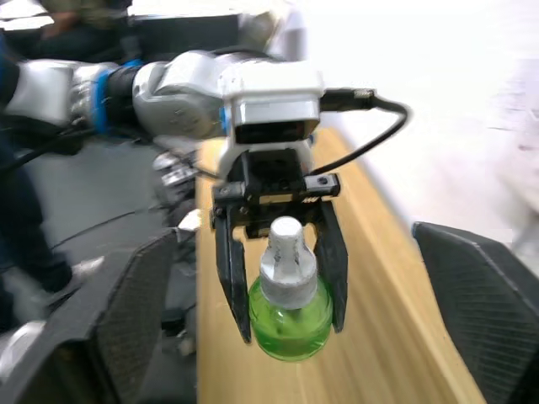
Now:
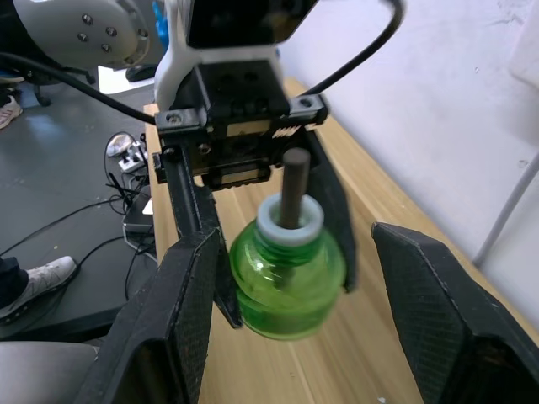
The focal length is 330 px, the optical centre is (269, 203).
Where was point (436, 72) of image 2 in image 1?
[447, 153]
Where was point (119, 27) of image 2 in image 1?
[199, 117]
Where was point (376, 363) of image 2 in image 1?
[365, 393]
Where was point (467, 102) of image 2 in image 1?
[470, 183]
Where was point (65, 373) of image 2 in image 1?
hidden
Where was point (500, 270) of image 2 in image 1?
hidden
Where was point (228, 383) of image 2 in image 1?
[244, 390]
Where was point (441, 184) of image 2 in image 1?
hidden
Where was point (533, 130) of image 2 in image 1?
[516, 218]
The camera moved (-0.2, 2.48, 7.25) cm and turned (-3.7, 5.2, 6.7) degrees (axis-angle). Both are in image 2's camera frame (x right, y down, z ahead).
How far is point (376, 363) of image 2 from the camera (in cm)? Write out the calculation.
Same point in image 1: (365, 393)
Lens distortion: small
Without the rotation = (365, 393) rotated by (3.7, -5.2, -6.7) degrees = (350, 352)
Parallax in x = 350 − 376 = -26 px
Pixels from centre = 350 − 269 = 81 px
Depth = (focal length × move right − pixels from centre × move ahead) ÷ parallax = (330 × (-0.2) − 81 × 7.25) ÷ (-26) = (-66 − 587.25) ÷ (-26) = -653.25 ÷ (-26) = 25.1 cm
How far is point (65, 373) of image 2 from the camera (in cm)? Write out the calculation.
Same point in image 1: hidden, so can't triangulate
Depth by eye ≈ 33.2 cm
